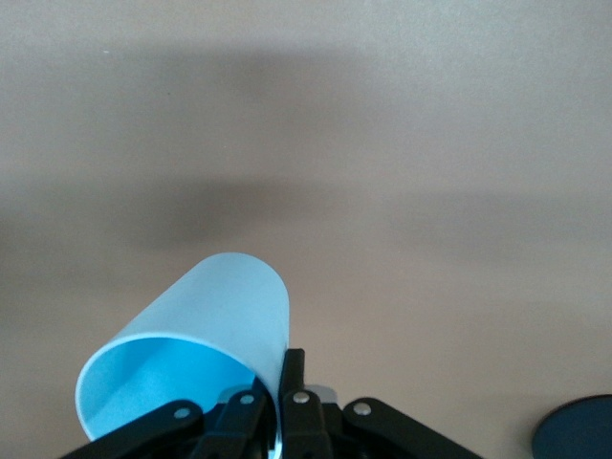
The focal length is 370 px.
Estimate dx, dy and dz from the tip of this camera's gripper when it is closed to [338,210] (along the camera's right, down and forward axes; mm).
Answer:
(40, -79, 189)

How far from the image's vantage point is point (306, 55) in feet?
0.970

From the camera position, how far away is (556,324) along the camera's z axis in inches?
15.23

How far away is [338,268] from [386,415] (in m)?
0.277

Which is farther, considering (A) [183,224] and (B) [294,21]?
(A) [183,224]

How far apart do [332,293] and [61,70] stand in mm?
326

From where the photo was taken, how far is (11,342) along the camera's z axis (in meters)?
0.478

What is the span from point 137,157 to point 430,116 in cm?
26.8

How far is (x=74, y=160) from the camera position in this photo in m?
0.356

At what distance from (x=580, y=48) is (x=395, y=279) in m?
0.244

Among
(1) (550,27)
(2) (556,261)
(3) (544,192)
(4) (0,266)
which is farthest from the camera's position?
(4) (0,266)

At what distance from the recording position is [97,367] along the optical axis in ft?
0.477

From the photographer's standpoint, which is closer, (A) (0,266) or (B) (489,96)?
(B) (489,96)

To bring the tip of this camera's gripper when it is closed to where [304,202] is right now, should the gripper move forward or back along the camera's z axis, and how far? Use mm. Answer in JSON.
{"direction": "forward", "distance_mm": 189}

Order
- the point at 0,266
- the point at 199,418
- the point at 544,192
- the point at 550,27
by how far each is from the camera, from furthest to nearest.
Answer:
1. the point at 0,266
2. the point at 544,192
3. the point at 550,27
4. the point at 199,418

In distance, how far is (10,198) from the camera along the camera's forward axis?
381 mm

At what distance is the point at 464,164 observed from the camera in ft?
1.058

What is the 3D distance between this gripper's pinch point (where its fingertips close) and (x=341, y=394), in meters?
0.336

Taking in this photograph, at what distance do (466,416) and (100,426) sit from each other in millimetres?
446

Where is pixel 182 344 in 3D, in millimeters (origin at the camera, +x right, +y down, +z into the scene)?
(-70, 63, 204)

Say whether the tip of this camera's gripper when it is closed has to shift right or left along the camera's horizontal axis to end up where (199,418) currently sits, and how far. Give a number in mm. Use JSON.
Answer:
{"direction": "left", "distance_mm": 22}

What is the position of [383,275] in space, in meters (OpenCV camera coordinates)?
(0.078, 0.046, 0.381)

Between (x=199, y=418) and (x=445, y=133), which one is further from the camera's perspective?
(x=445, y=133)

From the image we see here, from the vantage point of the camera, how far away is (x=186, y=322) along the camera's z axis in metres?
0.135

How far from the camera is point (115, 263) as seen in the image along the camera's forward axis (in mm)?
406

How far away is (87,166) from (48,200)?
65 millimetres

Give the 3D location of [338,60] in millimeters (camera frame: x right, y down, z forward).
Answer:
(24, -136, 295)
